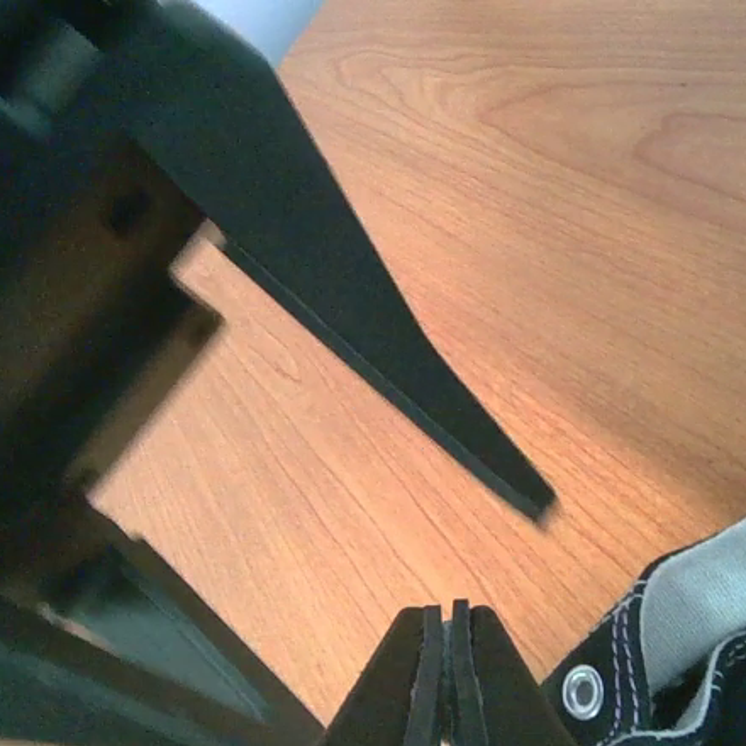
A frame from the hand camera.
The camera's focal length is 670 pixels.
Gripper aimed at the top eyelet at x=582, y=687, within 3 centimeters? Answer: no
